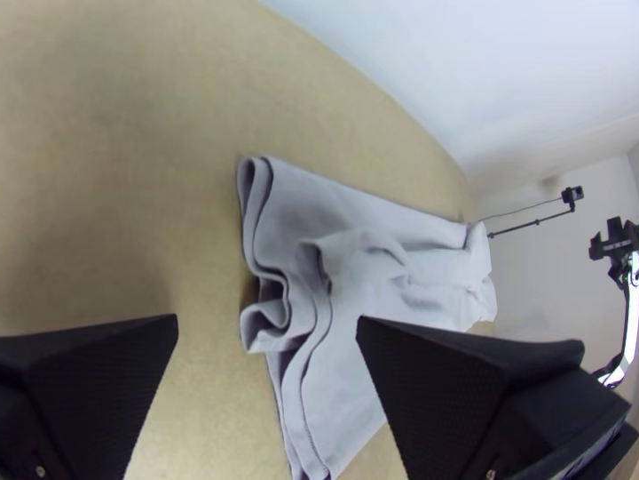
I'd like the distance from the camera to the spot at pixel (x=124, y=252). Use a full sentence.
From where the picture was taken, the spot at pixel (x=124, y=252) is about 0.11 meters away.

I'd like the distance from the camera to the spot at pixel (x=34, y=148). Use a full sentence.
From where the picture was taken, the spot at pixel (x=34, y=148) is about 0.08 meters away.

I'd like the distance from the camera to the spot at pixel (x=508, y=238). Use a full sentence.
From where the picture was taken, the spot at pixel (x=508, y=238) is about 1.61 meters away.

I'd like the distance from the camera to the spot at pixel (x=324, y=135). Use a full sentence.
From where the picture was taken, the spot at pixel (x=324, y=135) is about 0.26 meters away.

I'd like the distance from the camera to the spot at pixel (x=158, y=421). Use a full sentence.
From where the picture was taken, the spot at pixel (x=158, y=421) is about 0.10 meters away.

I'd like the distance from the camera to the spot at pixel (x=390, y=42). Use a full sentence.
From where the picture was taken, the spot at pixel (x=390, y=42) is about 0.36 meters away.

